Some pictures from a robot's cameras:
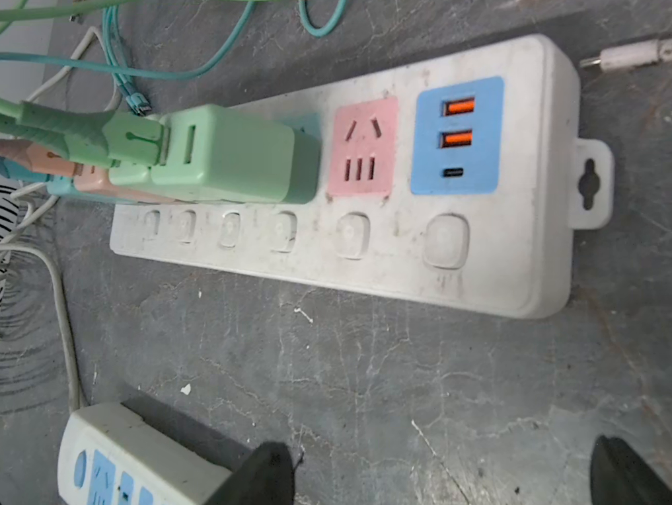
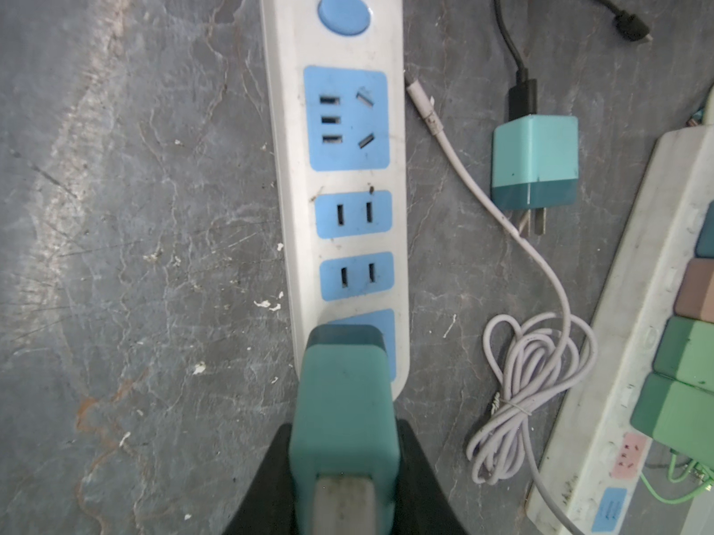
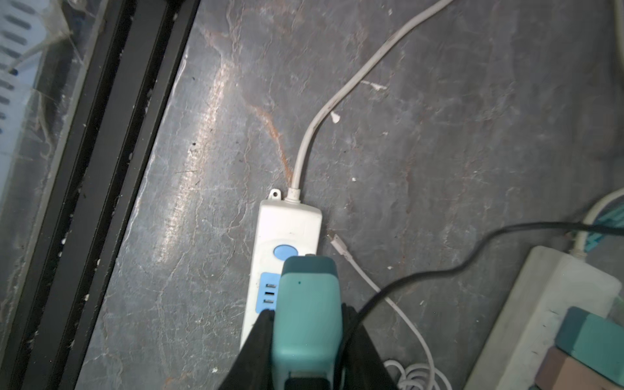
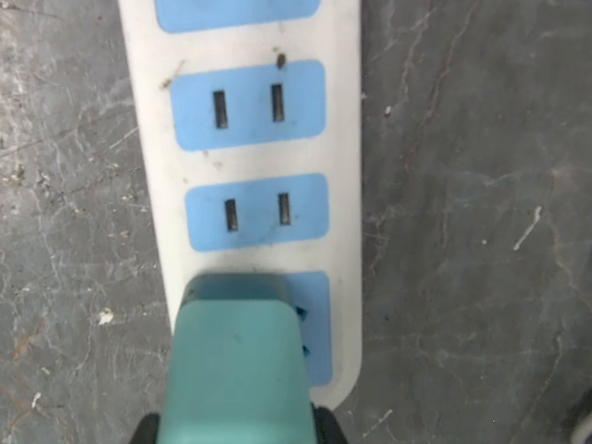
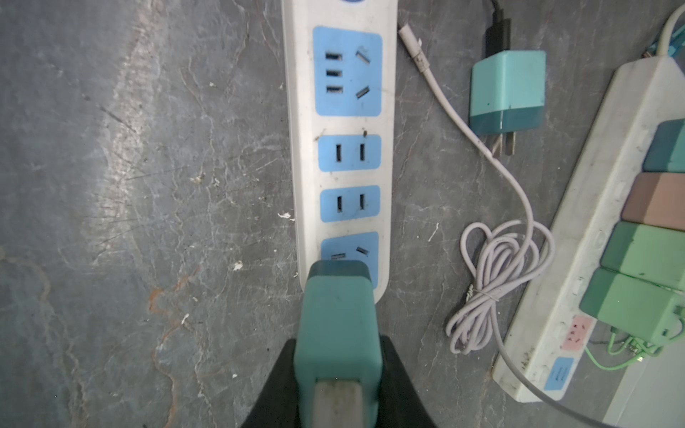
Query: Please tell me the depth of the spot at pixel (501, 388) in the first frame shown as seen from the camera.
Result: 5.9 inches.
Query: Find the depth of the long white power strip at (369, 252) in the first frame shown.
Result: 6.3 inches.
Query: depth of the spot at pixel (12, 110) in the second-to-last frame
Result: 4.3 inches.
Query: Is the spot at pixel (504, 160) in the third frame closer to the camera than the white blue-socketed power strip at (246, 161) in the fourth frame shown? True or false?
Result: False.
